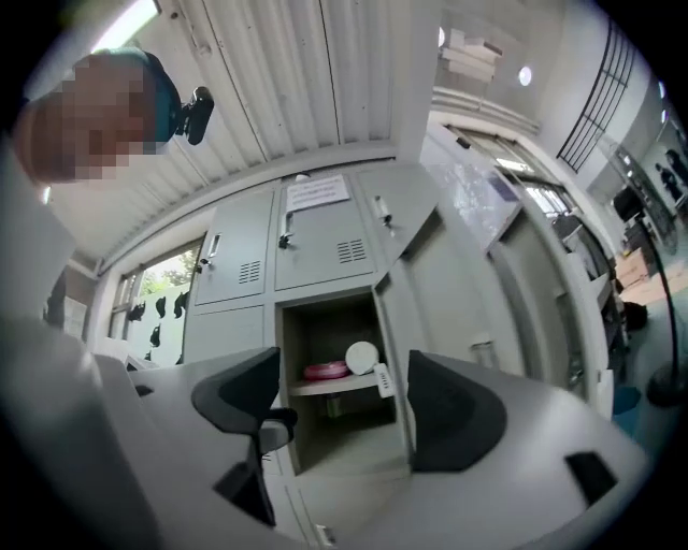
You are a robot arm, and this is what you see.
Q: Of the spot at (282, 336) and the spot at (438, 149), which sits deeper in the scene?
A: It's the spot at (438, 149).
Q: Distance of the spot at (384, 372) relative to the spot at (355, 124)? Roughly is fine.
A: They're about 1785 millimetres apart.
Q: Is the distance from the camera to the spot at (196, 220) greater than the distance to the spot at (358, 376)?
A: yep
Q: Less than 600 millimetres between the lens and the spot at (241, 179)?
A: nope
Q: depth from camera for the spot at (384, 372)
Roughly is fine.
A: It's roughly 340 millimetres from the lens.
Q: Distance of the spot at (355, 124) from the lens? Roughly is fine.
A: Looks like 1173 millimetres.
